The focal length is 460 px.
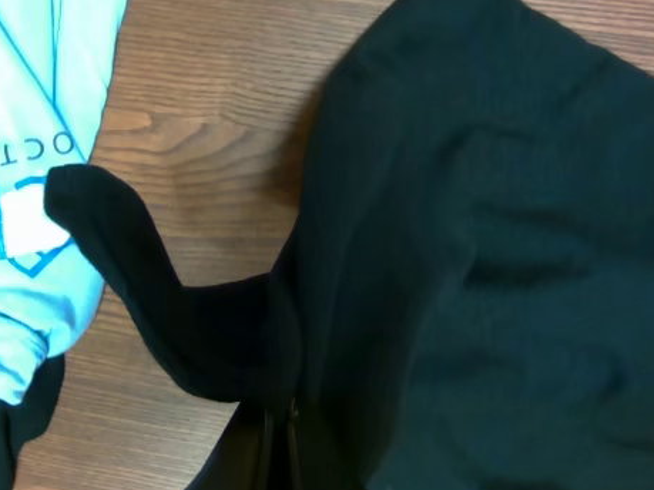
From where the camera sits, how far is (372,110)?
0.984 feet

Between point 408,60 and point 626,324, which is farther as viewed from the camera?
point 626,324

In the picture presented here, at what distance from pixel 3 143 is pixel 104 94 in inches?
2.84

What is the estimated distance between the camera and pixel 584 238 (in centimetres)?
31.8

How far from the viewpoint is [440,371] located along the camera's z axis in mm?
315

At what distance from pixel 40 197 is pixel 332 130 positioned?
197 millimetres

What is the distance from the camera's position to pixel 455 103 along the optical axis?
1.008 feet

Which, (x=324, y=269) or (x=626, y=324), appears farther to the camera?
(x=626, y=324)

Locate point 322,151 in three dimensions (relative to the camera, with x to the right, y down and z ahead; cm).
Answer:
(-0.3, -6.0, 29.8)

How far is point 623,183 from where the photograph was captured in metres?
0.317

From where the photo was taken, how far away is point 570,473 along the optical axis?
1.090 feet

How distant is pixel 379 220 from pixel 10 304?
9.61 inches

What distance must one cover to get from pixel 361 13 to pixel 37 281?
0.277m

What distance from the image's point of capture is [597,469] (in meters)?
0.333

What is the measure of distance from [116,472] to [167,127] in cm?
25.5

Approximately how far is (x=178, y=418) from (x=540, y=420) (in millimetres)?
251

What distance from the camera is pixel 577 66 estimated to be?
0.309 meters

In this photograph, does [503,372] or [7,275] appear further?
[503,372]

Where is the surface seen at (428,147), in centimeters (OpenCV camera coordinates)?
(6.5, -6.3, 30.7)

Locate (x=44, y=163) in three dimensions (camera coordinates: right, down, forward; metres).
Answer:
(-0.187, -0.054, 0.289)

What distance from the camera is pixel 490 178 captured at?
0.311 meters
